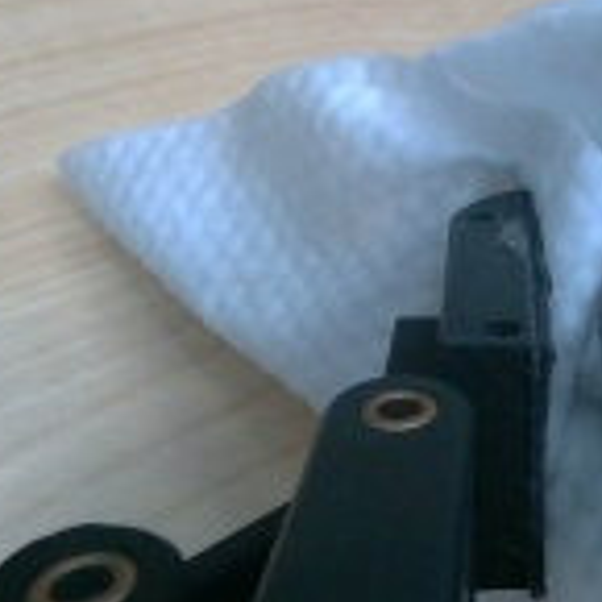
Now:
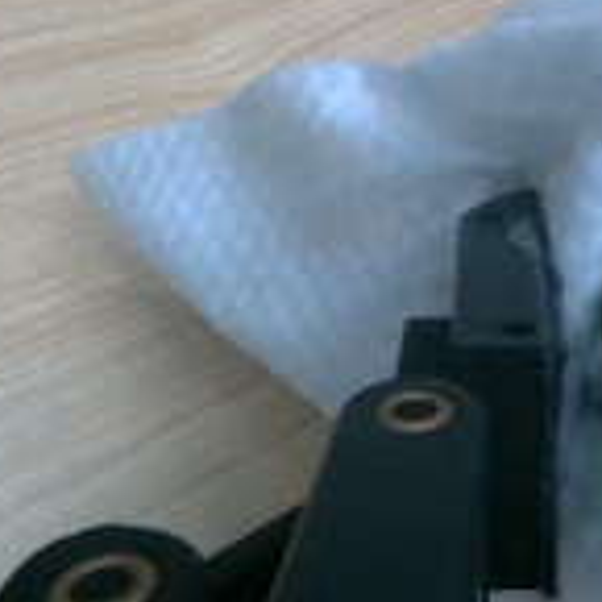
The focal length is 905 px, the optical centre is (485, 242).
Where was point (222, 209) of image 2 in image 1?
moved
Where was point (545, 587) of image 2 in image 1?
on the gripper
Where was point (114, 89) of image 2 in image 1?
out of view
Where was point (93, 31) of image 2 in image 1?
out of view
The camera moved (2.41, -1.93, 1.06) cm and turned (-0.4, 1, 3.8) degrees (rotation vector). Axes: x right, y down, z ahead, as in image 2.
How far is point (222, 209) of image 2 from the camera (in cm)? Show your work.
Same point in image 1: it moved, so can't triangulate
Depth by eye ≈ 10.4 cm
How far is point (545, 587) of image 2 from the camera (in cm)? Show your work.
Same point in image 1: it moves with the camera, so can't triangulate
Depth by eye ≈ 7.8 cm
